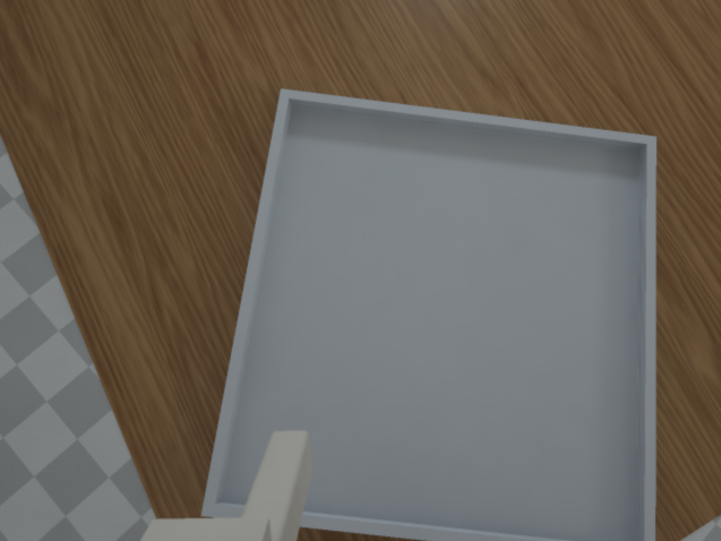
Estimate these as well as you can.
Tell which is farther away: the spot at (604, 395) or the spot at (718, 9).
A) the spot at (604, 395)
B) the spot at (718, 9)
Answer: B
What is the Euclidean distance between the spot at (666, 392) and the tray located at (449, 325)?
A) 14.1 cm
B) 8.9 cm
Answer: B
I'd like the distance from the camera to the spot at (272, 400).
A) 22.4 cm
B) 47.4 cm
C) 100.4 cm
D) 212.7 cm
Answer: A
